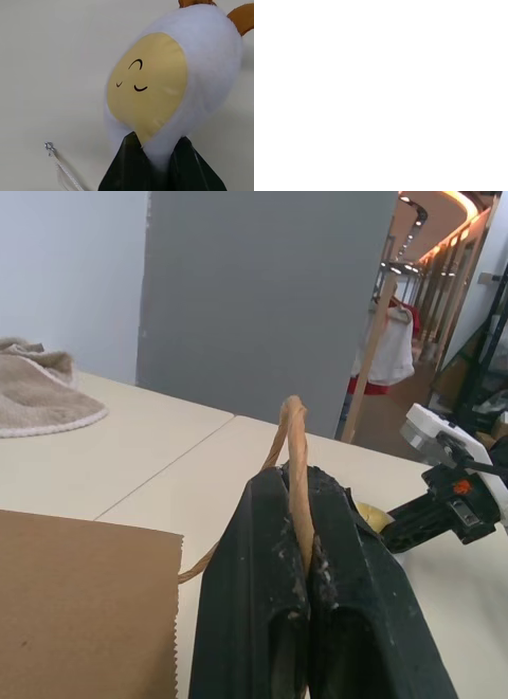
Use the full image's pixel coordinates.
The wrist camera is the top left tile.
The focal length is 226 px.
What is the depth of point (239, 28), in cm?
8.2
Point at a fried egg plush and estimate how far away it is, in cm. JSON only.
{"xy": [173, 86], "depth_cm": 7.1}
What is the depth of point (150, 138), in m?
0.073
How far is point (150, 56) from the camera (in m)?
0.080
